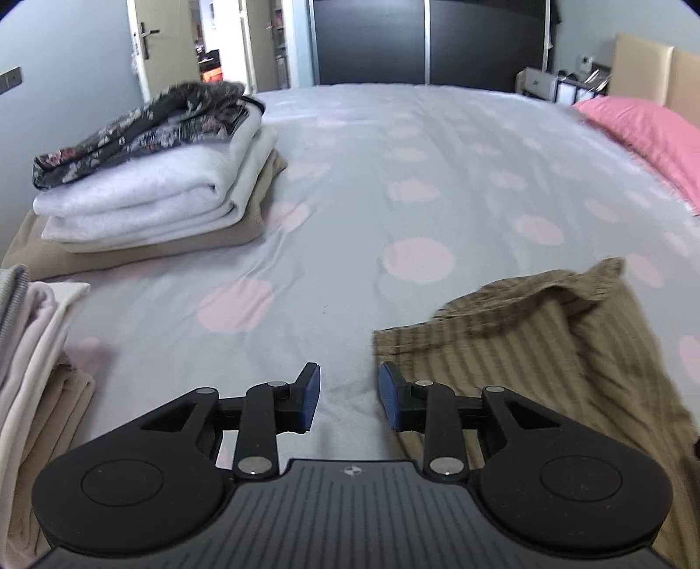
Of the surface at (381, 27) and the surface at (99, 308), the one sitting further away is the surface at (381, 27).
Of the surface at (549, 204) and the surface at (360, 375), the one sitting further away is the surface at (549, 204).
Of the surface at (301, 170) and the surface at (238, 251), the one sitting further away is the surface at (301, 170).
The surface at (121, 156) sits 23.2 cm from the camera.
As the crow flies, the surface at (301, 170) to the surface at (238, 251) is 21.1 cm.
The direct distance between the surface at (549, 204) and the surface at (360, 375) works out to 37.4 cm.
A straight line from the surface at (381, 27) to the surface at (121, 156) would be 206.3 cm long.
